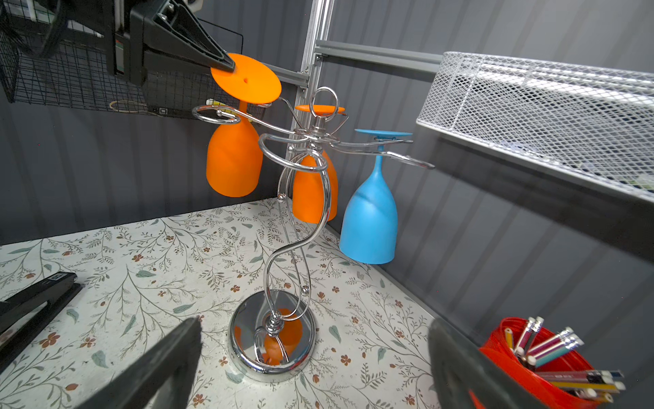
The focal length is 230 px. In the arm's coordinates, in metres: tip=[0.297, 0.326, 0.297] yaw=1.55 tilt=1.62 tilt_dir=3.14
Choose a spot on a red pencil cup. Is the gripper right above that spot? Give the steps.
Red pencil cup: pixel (550, 395)
Where the gripper would land: below the image
Error right in the image ≈ 0.304 m
Error up in the image ≈ 0.082 m
Image right, in the arm's axes = (cos(yaw), sin(yaw)) = (cos(1.55), sin(1.55)) = (0.021, 1.000)
Image up, in the arm's axes = (-sin(yaw), cos(yaw)) = (-1.000, 0.021)
Move = error right × image right + error up × image up = 0.304 × (0.021, 1.000) + 0.082 × (-1.000, 0.021) = (-0.076, 0.306) m
New position = tip + move = (0.297, 0.326) + (-0.076, 0.306) = (0.221, 0.632) m
Length of the move = √((-0.076)² + 0.306²) = 0.315 m
Lined up (within 0.02 m)? 0.315 ≥ 0.02, so no
